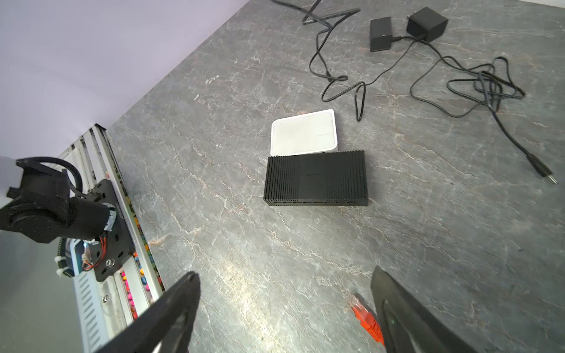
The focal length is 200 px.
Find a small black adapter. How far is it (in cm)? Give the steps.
Position in the image: (426, 22)
Opposite edges: (410, 15), (442, 34)
Span in the image = sqrt((442 - 410)**2 + (34 - 15)**2) = 37 px
True span ~ 6.0 cm
Depth = focal length * true span / span in the image = 200 * 6.0 / 37 = 32.4 cm
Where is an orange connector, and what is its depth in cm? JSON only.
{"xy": [365, 318], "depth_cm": 20.9}
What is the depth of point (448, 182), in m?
0.248
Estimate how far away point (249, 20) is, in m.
0.540
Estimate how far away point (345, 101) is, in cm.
34.1
